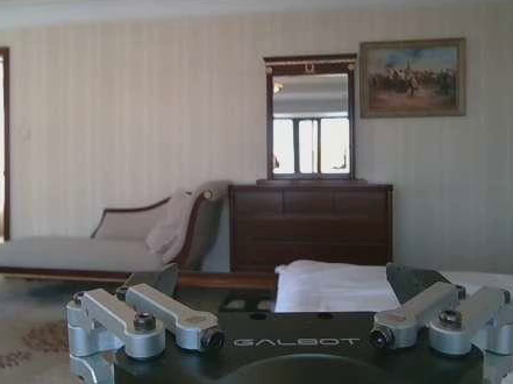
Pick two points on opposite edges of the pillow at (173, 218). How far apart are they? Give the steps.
Physical size ≈ 51.4 cm
Edge pixels: (153, 253), (189, 194)
Apparent size = sqrt((189 - 153)^2 + (253 - 194)^2) = 69 px
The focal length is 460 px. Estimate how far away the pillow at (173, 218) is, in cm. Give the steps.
Depth = focal length * physical size / apparent size = 460 * 51.4 / 69 = 342.7 cm
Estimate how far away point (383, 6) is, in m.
3.60
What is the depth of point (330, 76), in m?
3.62
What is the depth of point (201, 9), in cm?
380.0
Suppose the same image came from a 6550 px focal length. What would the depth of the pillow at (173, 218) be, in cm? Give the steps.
Depth = focal length * physical size / apparent size = 6550 * 51.4 / 69 = 4879.3 cm
